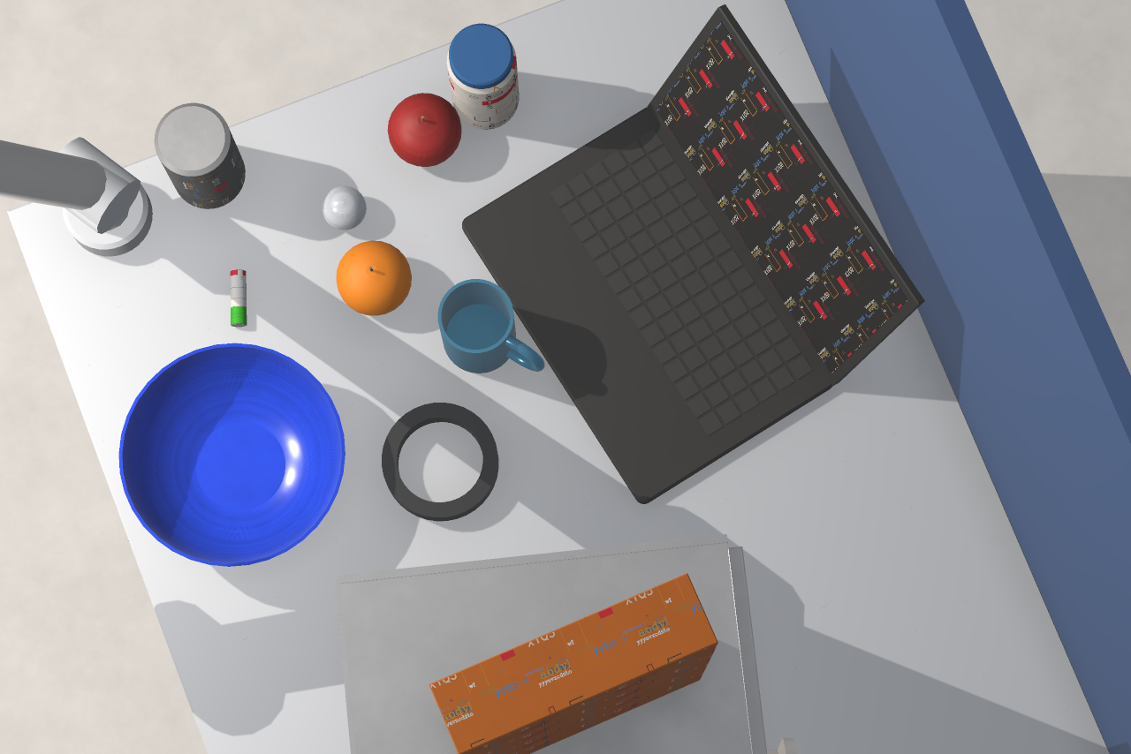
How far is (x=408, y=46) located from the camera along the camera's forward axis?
3.50 m

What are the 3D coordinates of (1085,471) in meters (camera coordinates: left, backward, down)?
(-0.397, -2.157, 0.072)

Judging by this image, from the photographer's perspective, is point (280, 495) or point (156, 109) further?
point (156, 109)

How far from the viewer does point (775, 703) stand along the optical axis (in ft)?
8.12

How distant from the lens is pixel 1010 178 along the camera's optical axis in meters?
2.04

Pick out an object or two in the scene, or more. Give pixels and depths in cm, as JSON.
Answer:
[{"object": "can", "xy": [200, 155], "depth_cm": 244.5}]

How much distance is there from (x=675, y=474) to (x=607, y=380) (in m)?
0.10

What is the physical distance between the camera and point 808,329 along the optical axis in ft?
8.23

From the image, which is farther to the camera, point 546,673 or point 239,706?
point 239,706

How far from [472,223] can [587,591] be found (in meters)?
0.51

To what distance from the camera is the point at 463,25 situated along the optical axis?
3504 millimetres

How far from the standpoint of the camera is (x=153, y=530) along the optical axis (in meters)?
2.44

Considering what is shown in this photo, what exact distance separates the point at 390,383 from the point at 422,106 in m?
0.25

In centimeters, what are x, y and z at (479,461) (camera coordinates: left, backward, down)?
(7.7, -251.6, 7.5)

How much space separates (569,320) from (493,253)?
0.300 feet

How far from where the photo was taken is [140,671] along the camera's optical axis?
11.001 ft

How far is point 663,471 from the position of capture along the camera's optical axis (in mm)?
2501
